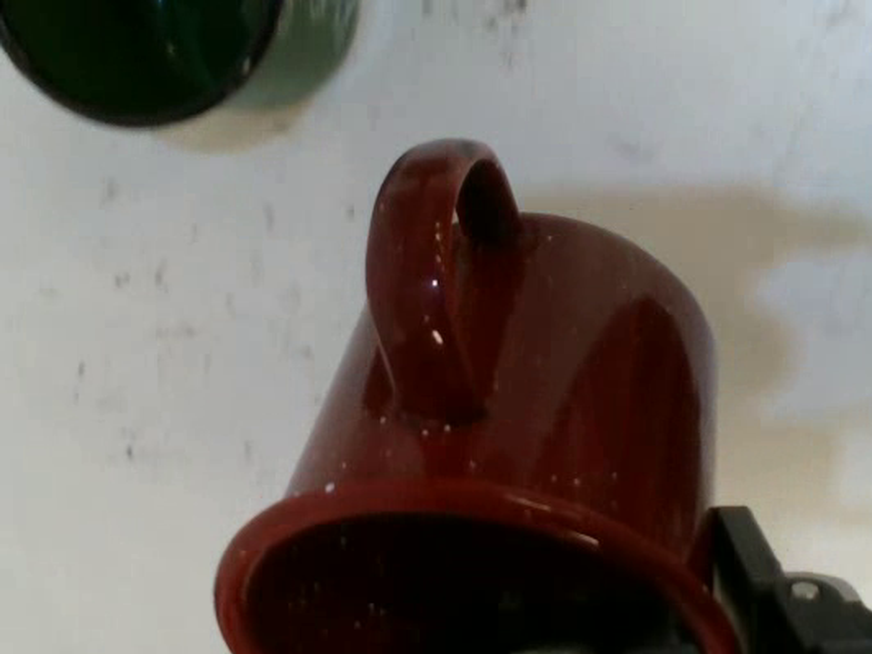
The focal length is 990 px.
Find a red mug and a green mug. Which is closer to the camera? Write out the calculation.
Red mug: pixel (508, 454), depth ≈ 13.4 cm
Green mug: pixel (122, 61), depth ≈ 31.3 cm
Compare the depths: 13.4 < 31.3
Closer: red mug
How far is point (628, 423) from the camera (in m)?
0.151
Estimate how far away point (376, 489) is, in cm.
12.9
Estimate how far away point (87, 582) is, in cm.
41.0
